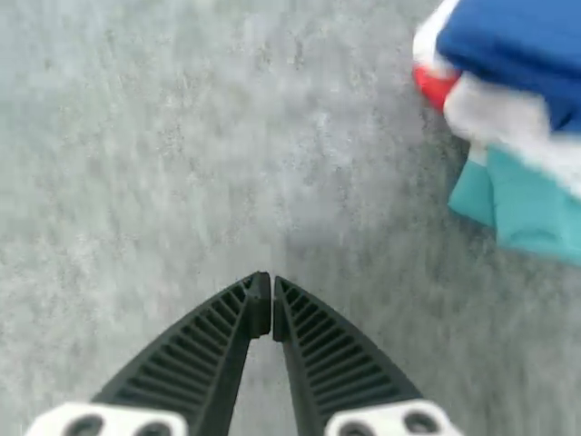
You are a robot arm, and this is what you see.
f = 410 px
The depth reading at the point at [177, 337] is 98 millimeters.
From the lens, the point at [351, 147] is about 157 millimeters away.
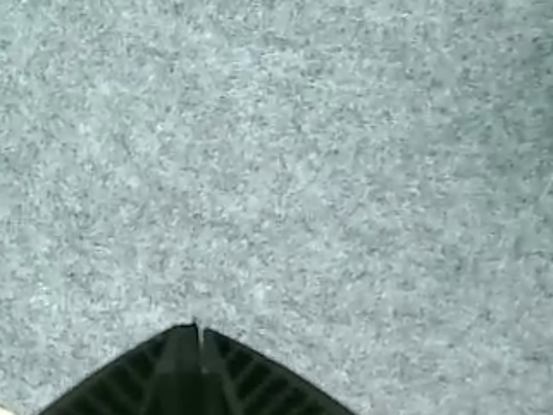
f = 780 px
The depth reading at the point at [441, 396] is 244 millimeters.
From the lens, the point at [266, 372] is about 117 millimeters away.
